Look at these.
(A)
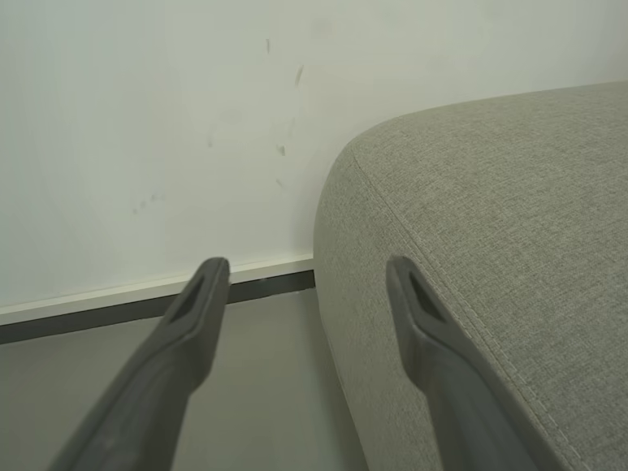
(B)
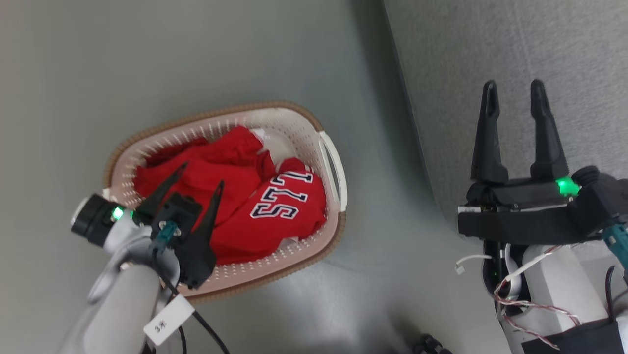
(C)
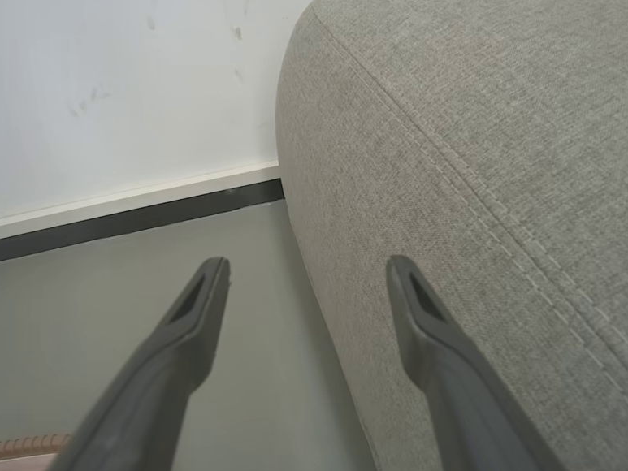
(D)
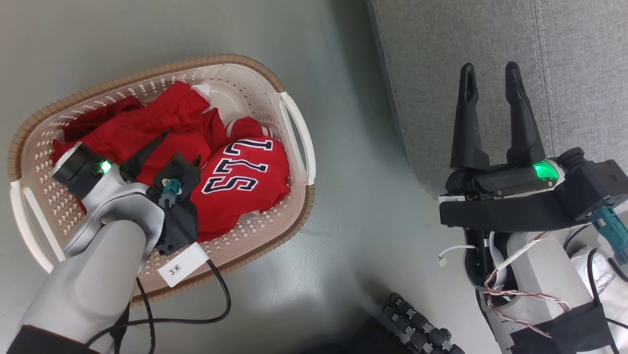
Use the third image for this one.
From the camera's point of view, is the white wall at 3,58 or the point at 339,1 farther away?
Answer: My answer is the white wall at 3,58.
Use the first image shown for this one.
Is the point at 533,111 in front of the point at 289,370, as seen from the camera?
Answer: Yes
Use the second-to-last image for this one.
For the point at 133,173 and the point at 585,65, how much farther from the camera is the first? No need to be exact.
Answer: I'd say 37 centimetres.
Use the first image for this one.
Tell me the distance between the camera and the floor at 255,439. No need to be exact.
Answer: It's about 45 centimetres away.
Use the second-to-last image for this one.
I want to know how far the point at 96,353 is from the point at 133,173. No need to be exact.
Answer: About 23 centimetres, straight-line.
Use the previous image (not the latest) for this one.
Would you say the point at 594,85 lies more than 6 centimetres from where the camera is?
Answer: Yes
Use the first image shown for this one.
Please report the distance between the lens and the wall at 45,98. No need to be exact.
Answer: Roughly 43 centimetres from the viewpoint.
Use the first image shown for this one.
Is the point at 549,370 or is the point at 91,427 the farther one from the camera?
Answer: That's the point at 549,370.
